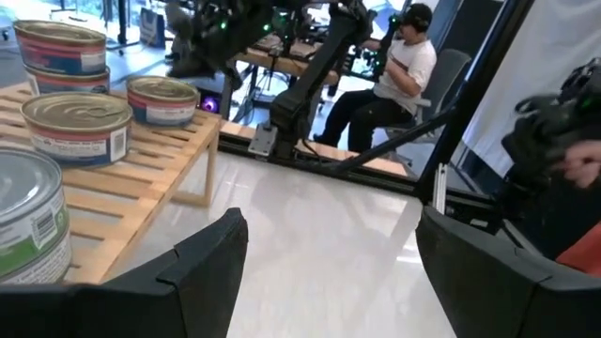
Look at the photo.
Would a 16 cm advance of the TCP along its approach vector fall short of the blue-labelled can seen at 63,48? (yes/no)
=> Yes.
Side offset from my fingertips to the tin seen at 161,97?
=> With respect to the gripper tips, the lateral displacement of the tin seen at 161,97 is 18.6 cm to the left.
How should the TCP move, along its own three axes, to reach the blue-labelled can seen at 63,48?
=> Measured from the fingertips in the gripper's frame, the blue-labelled can seen at 63,48 lies 27.6 cm to the left, 7.1 cm up and 26.1 cm forward.
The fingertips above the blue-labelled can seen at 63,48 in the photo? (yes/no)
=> No.
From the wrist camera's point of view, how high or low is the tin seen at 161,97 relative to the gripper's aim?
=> Viewed through the wrist-mounted camera, the tin seen at 161,97 is displaced vertically from the gripper's boresight by 1.5 cm up.
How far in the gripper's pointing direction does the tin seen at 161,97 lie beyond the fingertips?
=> In the gripper's forward direction, the gap from the tips to the tin seen at 161,97 measures 28.5 cm.
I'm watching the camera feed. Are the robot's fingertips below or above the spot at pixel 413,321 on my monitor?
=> In the image, the robot's fingertips are above the spot at pixel 413,321.
